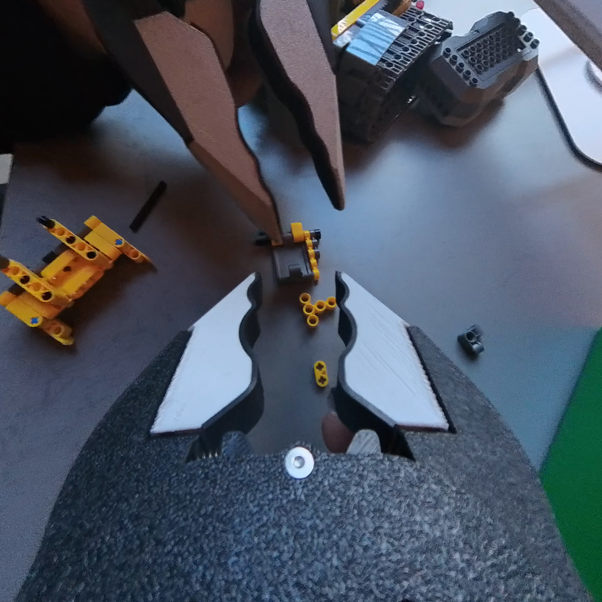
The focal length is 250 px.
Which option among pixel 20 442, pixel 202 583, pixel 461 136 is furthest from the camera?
pixel 461 136

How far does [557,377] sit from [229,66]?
27.5 cm

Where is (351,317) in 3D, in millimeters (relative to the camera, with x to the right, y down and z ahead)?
(20, 6, 99)

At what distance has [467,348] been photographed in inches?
6.43

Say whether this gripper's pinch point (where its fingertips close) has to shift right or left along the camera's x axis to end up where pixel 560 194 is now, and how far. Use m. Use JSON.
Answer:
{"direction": "right", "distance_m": 0.213}

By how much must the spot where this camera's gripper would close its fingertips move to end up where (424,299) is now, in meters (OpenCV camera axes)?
(0.087, 0.013, 0.025)

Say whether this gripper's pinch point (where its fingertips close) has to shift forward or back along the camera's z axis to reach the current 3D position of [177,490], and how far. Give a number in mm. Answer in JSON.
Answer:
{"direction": "back", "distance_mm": 105}

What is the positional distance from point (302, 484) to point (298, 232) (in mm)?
159

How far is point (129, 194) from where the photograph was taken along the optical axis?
0.666 feet

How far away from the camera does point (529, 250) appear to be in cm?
19.1

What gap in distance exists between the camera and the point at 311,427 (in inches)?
5.92

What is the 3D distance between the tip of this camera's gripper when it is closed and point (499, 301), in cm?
14.2

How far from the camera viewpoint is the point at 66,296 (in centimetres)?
15.5

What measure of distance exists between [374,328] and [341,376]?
27 mm

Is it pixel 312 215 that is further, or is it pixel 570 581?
pixel 312 215

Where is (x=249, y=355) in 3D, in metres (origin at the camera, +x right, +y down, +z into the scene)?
(-0.017, 0.018, 0.083)

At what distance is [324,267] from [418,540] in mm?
157

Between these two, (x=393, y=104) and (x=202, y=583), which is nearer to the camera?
(x=202, y=583)

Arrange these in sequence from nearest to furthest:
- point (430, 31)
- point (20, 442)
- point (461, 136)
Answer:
1. point (20, 442)
2. point (430, 31)
3. point (461, 136)

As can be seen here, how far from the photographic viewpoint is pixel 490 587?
38 mm

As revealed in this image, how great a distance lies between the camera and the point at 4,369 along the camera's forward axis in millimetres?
159

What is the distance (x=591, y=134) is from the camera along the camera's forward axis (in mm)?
224

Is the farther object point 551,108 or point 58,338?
point 551,108

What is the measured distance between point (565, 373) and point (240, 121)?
31.5 centimetres

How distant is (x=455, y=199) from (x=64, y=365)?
12.00 inches

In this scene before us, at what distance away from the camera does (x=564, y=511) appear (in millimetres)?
123

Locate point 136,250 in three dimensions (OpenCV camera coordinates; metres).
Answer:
(-0.113, -0.035, 0.174)
